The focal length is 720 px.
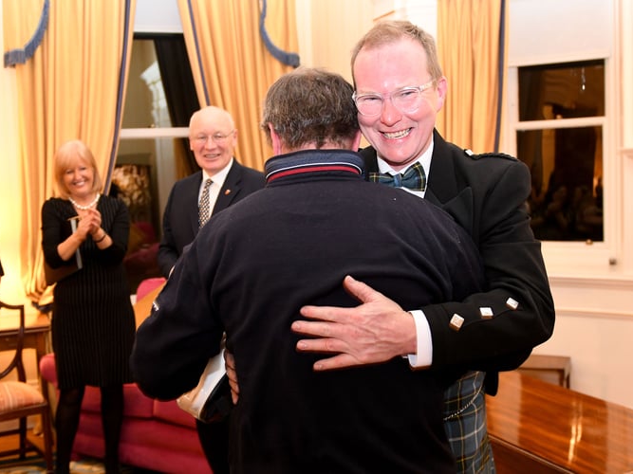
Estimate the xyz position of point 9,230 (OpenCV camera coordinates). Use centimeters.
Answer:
(-209, -4, 493)

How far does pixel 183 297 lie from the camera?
4.49 ft

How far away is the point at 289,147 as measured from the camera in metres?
1.40

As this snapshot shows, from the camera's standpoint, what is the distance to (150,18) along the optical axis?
210 inches

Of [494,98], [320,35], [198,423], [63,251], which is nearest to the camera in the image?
[198,423]

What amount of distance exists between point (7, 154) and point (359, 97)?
13.5 ft

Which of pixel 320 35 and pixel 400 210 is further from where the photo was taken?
pixel 320 35

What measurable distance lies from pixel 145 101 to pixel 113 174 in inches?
24.1

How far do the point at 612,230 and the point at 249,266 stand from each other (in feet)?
13.1

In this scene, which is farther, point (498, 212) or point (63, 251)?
point (63, 251)

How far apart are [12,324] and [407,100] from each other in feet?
12.4

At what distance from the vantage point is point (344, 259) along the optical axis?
1280mm

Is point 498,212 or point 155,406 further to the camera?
point 155,406

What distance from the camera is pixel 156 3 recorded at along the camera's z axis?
5341 millimetres

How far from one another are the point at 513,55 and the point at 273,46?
5.63ft

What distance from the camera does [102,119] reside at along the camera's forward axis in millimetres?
5077

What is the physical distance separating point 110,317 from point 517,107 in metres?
3.08

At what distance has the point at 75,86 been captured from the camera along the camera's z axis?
4.95 m

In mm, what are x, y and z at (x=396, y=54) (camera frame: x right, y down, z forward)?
(168, -385, 1527)

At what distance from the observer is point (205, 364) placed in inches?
57.7

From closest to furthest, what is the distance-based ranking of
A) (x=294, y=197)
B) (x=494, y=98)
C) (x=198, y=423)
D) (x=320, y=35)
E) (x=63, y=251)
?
(x=294, y=197), (x=198, y=423), (x=63, y=251), (x=494, y=98), (x=320, y=35)

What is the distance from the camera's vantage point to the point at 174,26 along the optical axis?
5.38 m

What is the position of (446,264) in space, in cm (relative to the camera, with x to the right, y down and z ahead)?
(25, 5, 137)
